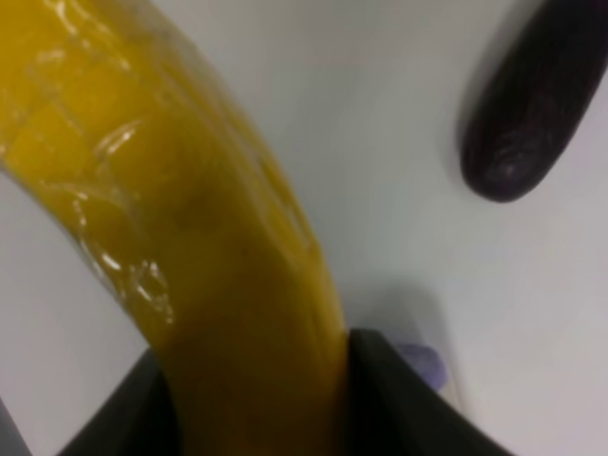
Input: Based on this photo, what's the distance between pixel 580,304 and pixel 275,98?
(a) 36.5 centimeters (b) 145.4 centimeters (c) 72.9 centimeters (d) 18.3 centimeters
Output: (d) 18.3 centimeters
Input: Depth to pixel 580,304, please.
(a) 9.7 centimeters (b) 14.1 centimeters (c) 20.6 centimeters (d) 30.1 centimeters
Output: (d) 30.1 centimeters
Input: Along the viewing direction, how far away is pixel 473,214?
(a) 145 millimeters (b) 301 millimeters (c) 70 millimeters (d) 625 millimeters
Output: (b) 301 millimeters
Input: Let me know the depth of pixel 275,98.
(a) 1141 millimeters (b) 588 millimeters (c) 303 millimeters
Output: (c) 303 millimeters
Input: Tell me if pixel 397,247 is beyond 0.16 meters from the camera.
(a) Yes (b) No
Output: (a) Yes
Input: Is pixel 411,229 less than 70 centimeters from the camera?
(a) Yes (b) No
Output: (a) Yes
